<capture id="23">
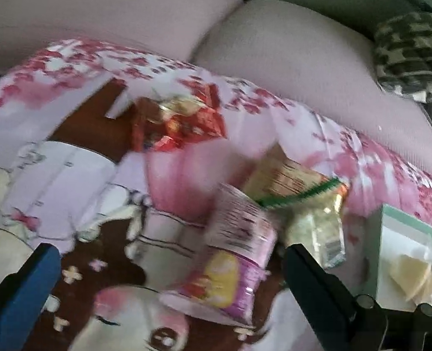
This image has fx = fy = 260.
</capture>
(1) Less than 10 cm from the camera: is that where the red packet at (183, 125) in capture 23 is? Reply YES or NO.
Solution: NO
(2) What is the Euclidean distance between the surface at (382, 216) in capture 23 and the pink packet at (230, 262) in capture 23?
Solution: About 16.8 cm
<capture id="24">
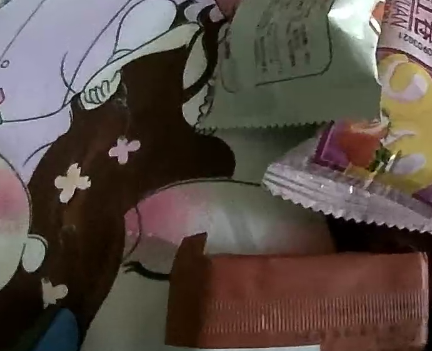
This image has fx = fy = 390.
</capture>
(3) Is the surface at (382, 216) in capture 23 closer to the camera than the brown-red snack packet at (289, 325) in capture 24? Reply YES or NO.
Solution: NO
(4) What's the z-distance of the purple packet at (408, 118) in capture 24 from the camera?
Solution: About 9.1 cm
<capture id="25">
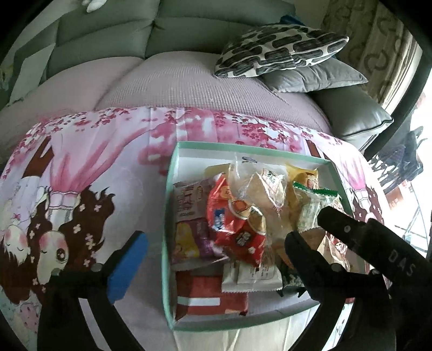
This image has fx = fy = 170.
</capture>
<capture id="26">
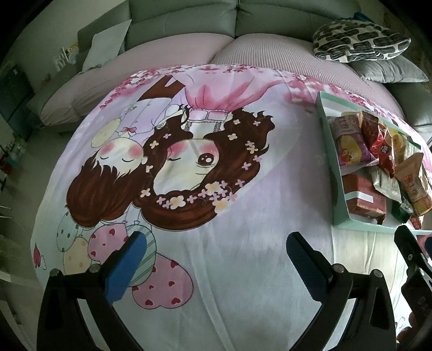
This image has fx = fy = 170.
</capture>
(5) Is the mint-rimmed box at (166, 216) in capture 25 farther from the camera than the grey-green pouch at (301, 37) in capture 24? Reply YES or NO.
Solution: YES
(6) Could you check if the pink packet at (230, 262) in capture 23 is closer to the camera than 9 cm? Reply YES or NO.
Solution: NO
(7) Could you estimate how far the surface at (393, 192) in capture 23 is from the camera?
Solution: About 28.6 cm
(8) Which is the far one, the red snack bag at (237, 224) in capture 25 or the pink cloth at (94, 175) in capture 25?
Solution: The pink cloth
